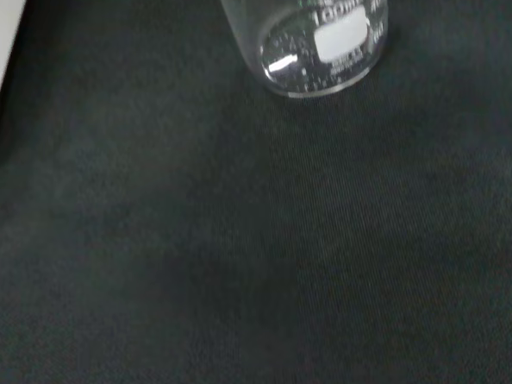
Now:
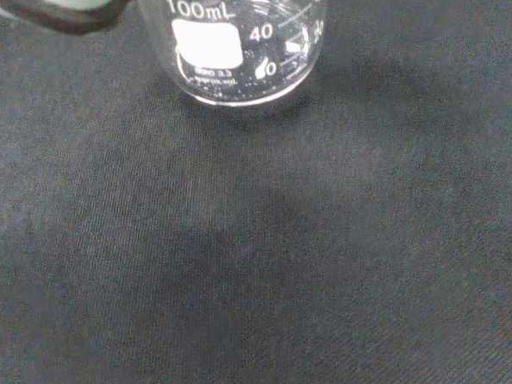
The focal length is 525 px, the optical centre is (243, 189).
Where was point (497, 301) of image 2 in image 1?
out of view
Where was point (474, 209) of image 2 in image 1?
out of view
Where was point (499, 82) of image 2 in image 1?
out of view
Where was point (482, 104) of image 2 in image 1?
out of view
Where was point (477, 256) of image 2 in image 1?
out of view
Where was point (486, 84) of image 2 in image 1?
out of view
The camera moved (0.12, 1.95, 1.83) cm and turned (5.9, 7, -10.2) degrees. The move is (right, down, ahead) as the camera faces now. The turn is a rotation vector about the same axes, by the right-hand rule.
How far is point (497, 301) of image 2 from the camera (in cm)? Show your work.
Same point in image 1: out of view, so can't triangulate
Estimated depth ≈ 11.4 cm
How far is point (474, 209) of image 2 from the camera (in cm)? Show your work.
Same point in image 1: out of view, so can't triangulate
Estimated depth ≈ 12.8 cm
